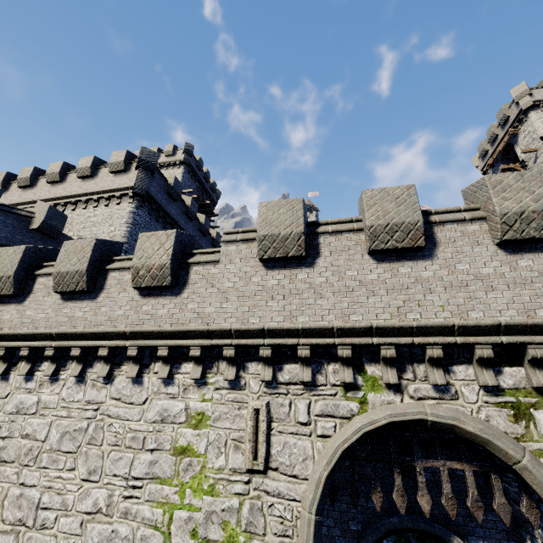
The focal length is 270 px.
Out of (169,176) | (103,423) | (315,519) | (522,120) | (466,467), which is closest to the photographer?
(315,519)

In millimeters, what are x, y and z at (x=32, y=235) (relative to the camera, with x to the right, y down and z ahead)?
(-14996, -2264, 17047)

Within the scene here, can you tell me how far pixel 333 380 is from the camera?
22.2 feet

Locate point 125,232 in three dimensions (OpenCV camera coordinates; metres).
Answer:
(-10.15, -2.75, 18.94)

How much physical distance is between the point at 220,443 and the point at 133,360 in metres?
3.48

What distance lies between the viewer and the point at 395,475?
6.26m

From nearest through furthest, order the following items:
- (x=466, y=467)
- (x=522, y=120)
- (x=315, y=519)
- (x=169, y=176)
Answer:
1. (x=315, y=519)
2. (x=466, y=467)
3. (x=169, y=176)
4. (x=522, y=120)

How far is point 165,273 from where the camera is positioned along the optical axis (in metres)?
8.10

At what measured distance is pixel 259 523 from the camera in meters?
5.97

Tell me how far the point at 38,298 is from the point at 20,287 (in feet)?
2.92

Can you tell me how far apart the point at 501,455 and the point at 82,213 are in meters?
25.5

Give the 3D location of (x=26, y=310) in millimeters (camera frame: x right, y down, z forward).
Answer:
(-8339, 1315, 9250)

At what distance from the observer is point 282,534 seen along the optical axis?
19.1 ft

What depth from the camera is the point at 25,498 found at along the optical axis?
7297 millimetres

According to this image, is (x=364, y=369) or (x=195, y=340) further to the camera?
(x=195, y=340)

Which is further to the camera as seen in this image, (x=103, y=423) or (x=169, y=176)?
(x=169, y=176)

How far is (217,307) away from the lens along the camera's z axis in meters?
7.70

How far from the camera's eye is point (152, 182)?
69.1 feet

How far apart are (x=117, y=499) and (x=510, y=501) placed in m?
10.0

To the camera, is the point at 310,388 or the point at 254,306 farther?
the point at 254,306

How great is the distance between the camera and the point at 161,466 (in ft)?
22.6

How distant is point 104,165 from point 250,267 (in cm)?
2055

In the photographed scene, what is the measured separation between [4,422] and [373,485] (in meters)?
10.7
